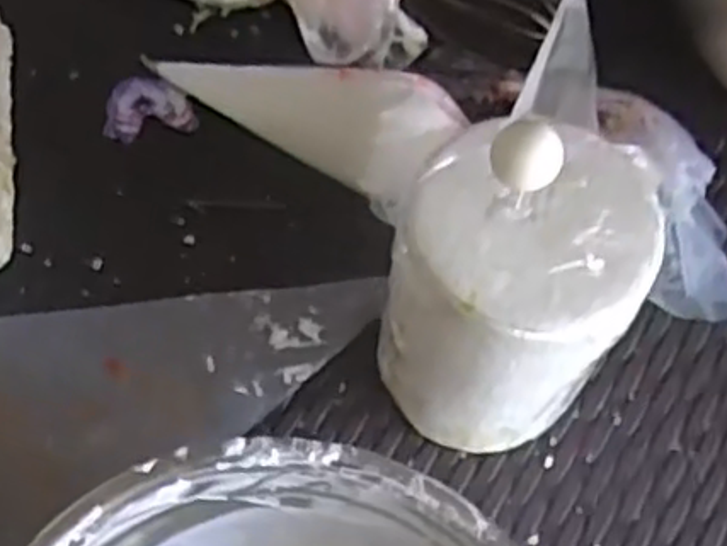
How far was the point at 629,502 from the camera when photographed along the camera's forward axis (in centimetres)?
53.0

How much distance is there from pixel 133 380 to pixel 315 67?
8.03 inches

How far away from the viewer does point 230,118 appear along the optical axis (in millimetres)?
609

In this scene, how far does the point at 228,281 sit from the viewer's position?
0.569 m

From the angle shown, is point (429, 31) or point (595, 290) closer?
point (595, 290)

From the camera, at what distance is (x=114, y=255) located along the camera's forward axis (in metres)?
0.573

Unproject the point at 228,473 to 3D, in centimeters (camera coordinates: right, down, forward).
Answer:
(-5.5, 8.3, 42.0)

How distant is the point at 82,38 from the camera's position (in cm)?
63.6

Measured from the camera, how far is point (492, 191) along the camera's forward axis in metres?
0.430

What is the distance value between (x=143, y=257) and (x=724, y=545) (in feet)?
1.103

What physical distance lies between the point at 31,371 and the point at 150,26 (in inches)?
9.46

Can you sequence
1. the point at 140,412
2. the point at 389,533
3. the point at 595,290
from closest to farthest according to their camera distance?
the point at 595,290 < the point at 389,533 < the point at 140,412

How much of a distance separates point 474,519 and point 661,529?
158mm

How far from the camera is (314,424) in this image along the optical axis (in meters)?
0.540

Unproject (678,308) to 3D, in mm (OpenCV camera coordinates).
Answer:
(163, 20, 564)

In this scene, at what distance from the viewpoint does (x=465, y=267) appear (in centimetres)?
41.2

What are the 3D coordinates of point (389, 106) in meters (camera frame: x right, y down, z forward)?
(0.012, -0.087, 0.565)

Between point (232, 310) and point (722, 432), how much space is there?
262mm

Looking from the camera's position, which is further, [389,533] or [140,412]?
[140,412]

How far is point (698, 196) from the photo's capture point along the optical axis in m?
0.567

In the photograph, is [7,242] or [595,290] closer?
[595,290]

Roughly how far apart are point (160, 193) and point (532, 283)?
0.853 ft

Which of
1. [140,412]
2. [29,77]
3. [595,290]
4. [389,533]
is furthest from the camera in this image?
[29,77]
